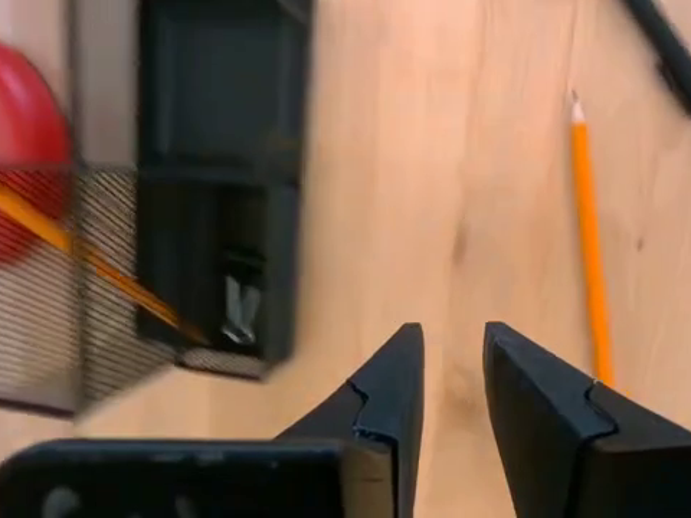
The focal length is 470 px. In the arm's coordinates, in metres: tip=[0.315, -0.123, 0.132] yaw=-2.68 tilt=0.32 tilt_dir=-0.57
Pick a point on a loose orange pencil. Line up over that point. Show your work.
Loose orange pencil: at (590, 246)
Spot straight below the gripper: (464, 279)
Offset right in the image ~ 0.063 m
Offset up in the image ~ 0.018 m
Image right, in the arm's axes = (cos(yaw), sin(yaw)) = (cos(-2.68), sin(-2.68)) = (-0.895, -0.445)
Image up, in the arm's axes = (-sin(yaw), cos(yaw)) = (0.445, -0.895)
Move = offset right * image right + offset up * image up = 0.063 * (-0.895, -0.445) + 0.018 * (0.445, -0.895) = (-0.048, -0.044) m
Target = tip + move = (0.315, -0.123) + (-0.048, -0.044) = (0.267, -0.167) m
Length of the move = sqrt((-0.048)**2 + (-0.044)**2) = 0.065 m
Lined up to begin with (within 0.02 m)? 0.065 >= 0.02, so no
